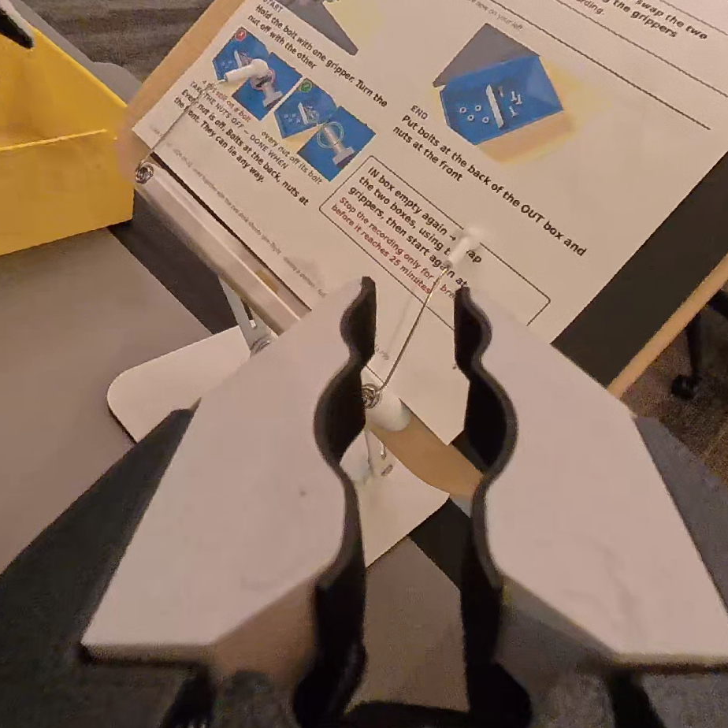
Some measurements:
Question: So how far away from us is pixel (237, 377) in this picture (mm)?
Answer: About 104mm.

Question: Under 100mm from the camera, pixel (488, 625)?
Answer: Yes.

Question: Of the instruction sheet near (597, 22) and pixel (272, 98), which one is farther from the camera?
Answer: Pixel (272, 98).

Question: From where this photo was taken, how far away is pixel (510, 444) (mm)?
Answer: About 89mm.

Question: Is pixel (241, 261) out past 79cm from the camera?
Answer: No.

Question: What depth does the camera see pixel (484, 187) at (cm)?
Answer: About 30.3cm.

